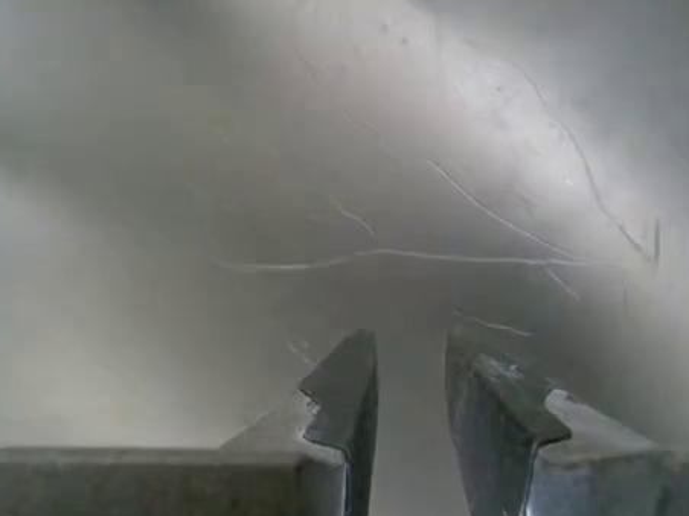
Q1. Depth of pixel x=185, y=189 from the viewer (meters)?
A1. 0.224

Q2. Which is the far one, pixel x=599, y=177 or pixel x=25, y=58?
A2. pixel x=25, y=58

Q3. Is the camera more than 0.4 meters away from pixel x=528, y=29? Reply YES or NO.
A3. NO

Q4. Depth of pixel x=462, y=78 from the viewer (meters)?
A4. 0.184

